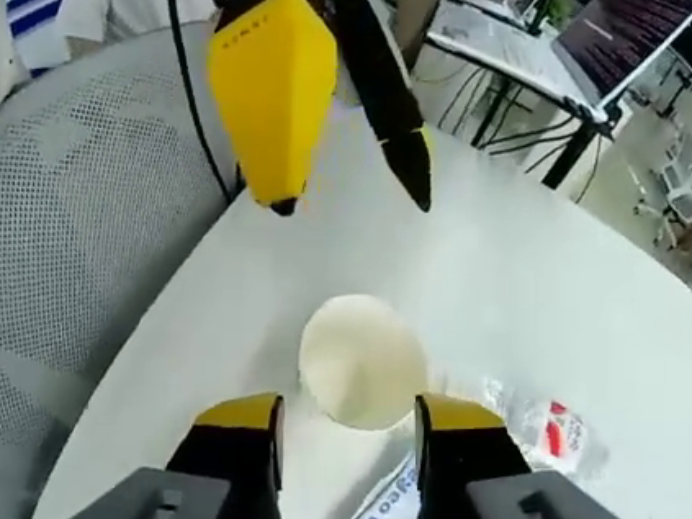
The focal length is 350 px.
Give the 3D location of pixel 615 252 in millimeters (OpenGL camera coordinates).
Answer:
(421, 3, -419)

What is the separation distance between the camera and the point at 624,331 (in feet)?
1.083

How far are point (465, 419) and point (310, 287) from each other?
20.0 centimetres

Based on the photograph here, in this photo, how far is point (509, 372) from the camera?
0.880 feet

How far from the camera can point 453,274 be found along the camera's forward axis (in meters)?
0.316

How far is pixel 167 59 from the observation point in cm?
20.7

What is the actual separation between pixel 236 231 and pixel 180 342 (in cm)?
10.9

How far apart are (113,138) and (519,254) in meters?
0.404

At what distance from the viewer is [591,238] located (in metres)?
0.419

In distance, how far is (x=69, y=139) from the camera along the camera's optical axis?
164mm

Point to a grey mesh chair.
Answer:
[44,285]

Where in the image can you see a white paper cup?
[362, 361]

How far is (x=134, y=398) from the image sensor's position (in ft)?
0.623

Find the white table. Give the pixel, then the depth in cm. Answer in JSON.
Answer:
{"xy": [570, 285], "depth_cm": 34.8}

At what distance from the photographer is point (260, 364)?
0.754 ft

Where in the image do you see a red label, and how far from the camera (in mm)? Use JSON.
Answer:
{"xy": [557, 436], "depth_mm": 183}

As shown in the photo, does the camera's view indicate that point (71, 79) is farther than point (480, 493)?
Yes

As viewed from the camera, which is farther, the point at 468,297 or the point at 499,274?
the point at 499,274

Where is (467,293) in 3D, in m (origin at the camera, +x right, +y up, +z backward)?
(0.112, -0.033, -0.307)

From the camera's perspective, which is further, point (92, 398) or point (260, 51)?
point (92, 398)

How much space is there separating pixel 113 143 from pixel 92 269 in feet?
0.309
